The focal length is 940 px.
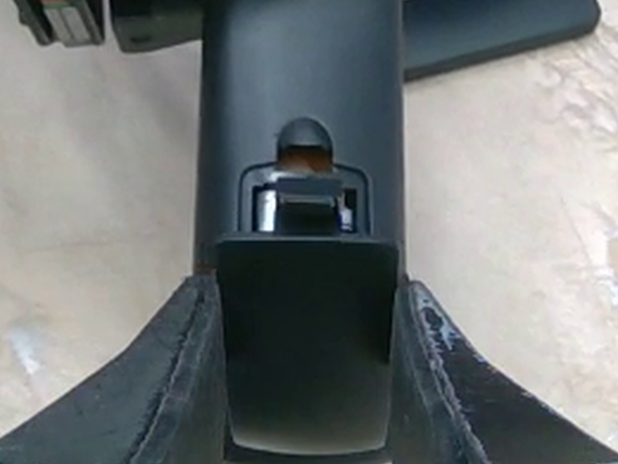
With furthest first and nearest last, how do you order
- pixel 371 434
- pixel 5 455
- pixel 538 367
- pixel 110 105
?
pixel 110 105 > pixel 538 367 > pixel 371 434 > pixel 5 455

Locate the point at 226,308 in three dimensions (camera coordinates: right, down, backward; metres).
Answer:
(-0.014, 0.013, -0.157)

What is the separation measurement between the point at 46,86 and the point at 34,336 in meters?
0.10

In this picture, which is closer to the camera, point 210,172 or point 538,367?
point 210,172

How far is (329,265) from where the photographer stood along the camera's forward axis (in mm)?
155

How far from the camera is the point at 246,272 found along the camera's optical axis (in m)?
0.15

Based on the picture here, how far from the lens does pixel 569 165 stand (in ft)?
1.15

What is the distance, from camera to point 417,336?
4.63 inches

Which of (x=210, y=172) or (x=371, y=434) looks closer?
(x=371, y=434)

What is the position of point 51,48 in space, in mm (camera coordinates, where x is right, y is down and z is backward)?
(-104, -74, -376)

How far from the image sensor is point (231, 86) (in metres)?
0.20

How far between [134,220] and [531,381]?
15.1cm

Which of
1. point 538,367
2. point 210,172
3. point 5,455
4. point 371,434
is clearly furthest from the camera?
point 538,367

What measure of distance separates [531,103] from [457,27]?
41 millimetres

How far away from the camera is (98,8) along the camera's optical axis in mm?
225

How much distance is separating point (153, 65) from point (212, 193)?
184 millimetres

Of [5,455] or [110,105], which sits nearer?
[5,455]

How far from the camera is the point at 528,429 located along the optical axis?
3.44 inches

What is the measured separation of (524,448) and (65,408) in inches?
1.76

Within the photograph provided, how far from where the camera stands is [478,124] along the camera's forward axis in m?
0.36

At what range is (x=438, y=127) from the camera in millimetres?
358

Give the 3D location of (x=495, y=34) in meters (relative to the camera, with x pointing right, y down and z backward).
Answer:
(0.073, -0.077, -0.362)
